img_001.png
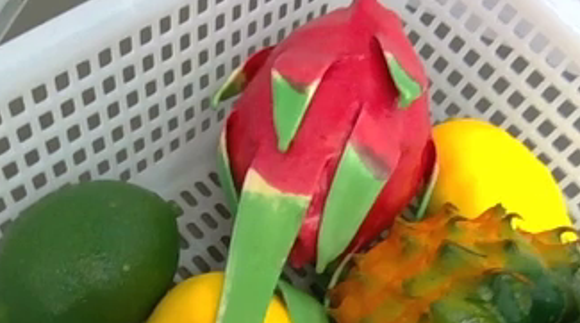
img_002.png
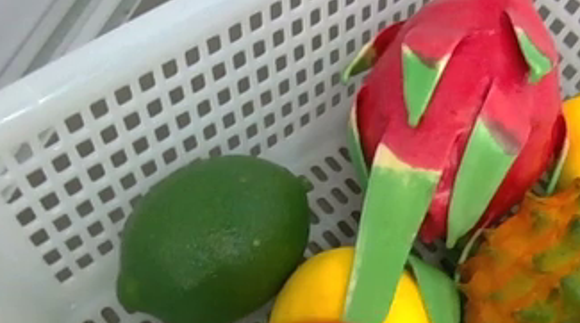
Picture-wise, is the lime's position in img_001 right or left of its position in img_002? left
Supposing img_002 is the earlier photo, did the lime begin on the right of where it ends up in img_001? yes
